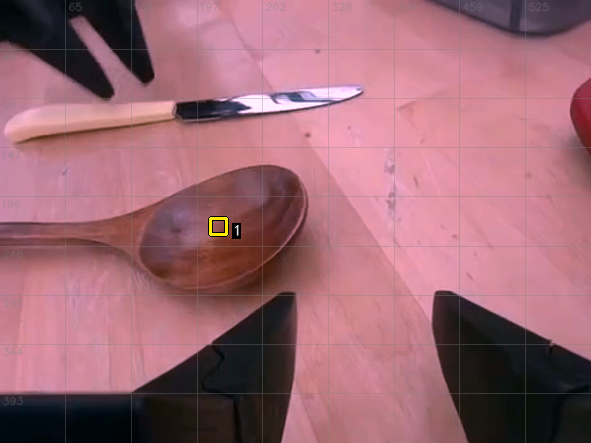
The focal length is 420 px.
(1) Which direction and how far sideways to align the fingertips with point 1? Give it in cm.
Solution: 4.8 to the left
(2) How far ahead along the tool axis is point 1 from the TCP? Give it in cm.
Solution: 4.7
